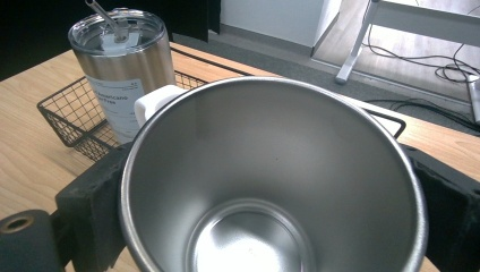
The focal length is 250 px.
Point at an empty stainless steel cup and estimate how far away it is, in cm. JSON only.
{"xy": [272, 141], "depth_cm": 10.2}
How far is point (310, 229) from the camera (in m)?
0.104
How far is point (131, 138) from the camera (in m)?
0.280
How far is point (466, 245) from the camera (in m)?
0.061
